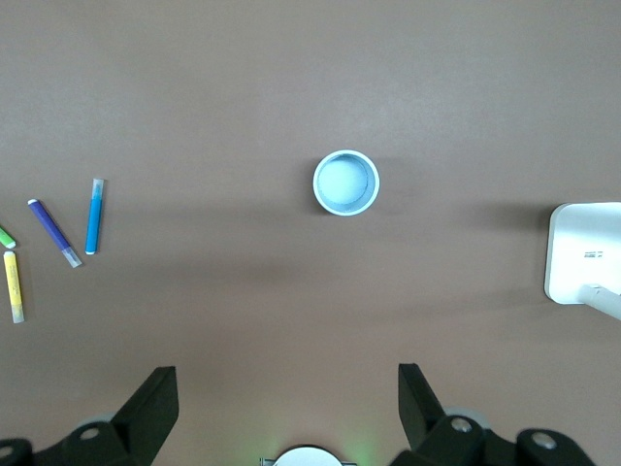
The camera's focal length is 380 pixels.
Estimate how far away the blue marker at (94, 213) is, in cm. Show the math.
Actual span ≈ 13.2 cm
Opposite edges: (90, 255), (99, 178)
Span in pixels = √((99 − 90)² + (255 − 178)²) = 78 px
Distance from the camera = focal length × actual span ÷ span in pixels = 380 × 13.2 ÷ 78 = 64.3 cm
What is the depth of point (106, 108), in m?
0.597
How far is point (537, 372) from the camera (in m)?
0.664
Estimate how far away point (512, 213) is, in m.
0.608
